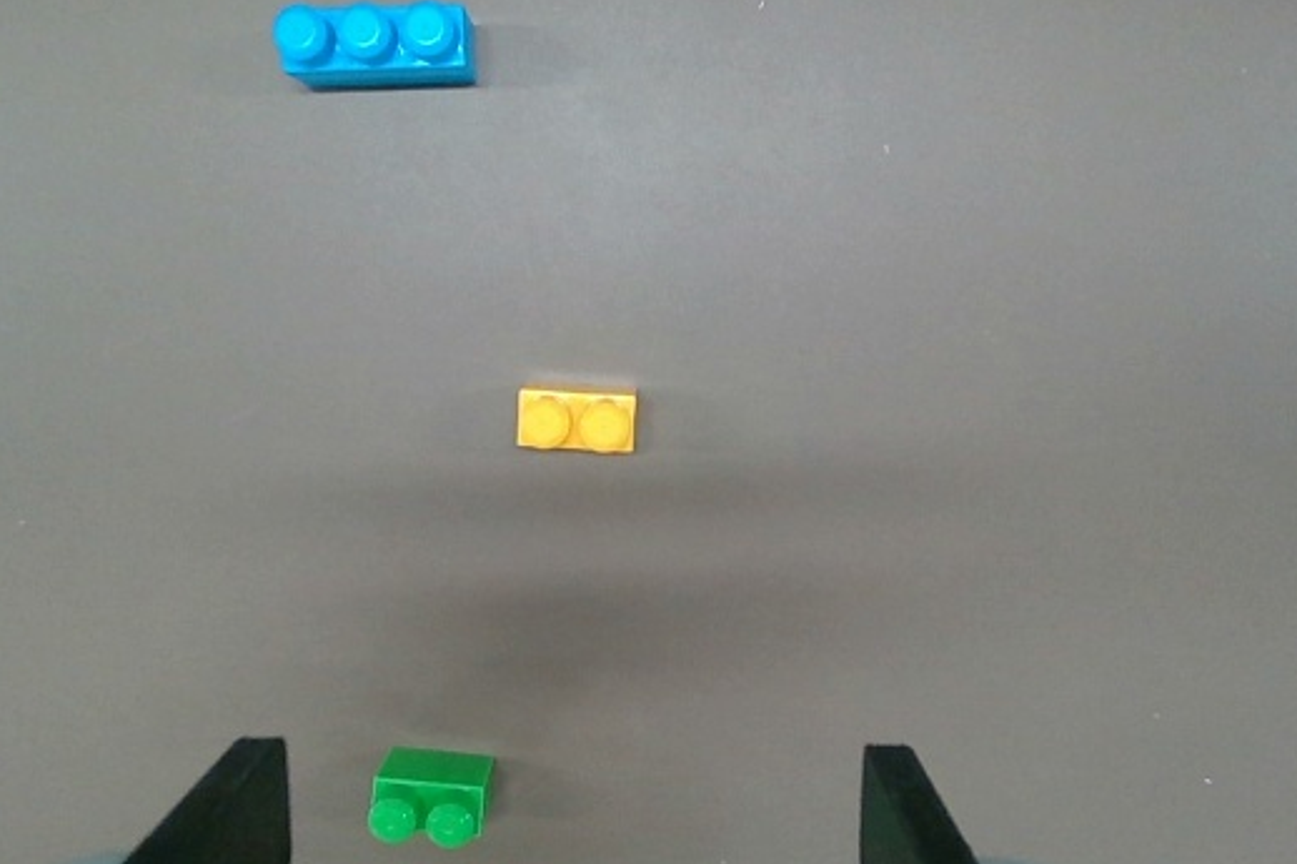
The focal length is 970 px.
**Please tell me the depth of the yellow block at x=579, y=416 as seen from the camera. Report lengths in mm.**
approx. 522 mm

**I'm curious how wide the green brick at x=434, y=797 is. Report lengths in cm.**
approx. 6.8 cm

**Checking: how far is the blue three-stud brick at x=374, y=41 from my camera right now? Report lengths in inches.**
approx. 19.1 in

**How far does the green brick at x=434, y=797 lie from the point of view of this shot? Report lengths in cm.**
approx. 54.8 cm

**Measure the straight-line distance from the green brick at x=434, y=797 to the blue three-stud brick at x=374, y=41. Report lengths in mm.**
approx. 411 mm

